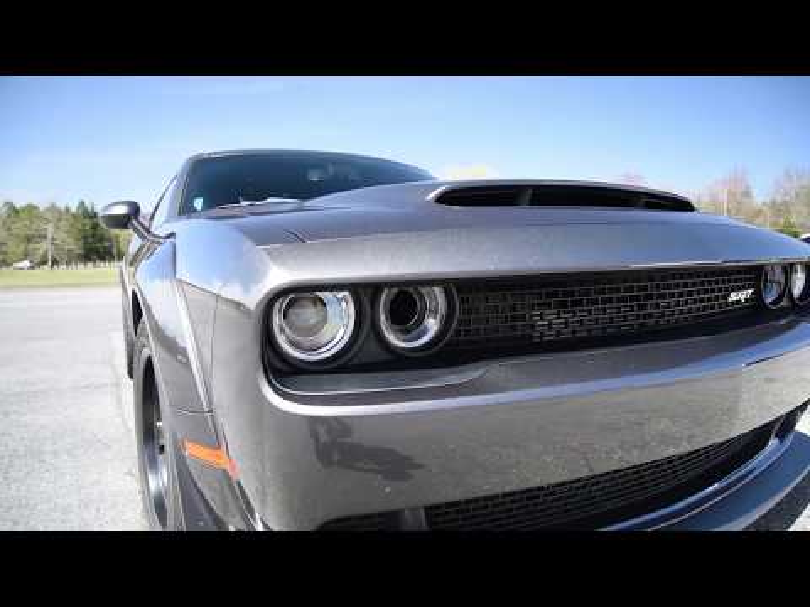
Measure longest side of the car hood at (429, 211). Around 1.45 m
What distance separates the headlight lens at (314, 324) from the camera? Around 1.36 m
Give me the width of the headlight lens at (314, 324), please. Around 0.16 m
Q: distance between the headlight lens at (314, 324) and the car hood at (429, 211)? Around 0.45 m
